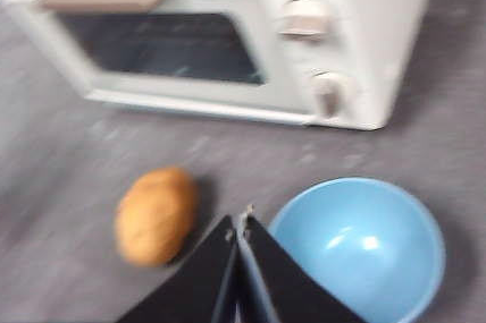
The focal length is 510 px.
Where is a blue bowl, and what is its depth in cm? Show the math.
Position in the image: (361, 236)
Opposite edges: (305, 191), (434, 295)
Size in the image = √((434 − 305)² + (295 − 191)²) = 166 px
Real size ≈ 12.0 cm
Distance from the camera = focal length × real size / size in the image = 510 × 12.0 / 166 = 36.9 cm
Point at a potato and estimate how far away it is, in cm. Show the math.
Position in the image: (154, 215)
Opposite edges: (148, 265), (162, 169)
Size in the image = √((162 − 148)² + (265 − 169)²) = 97 px
Real size ≈ 8.6 cm
Distance from the camera = focal length × real size / size in the image = 510 × 8.6 / 97 = 45.2 cm
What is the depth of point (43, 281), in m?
0.501
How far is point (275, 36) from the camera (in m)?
0.403
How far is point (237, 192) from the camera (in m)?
0.491
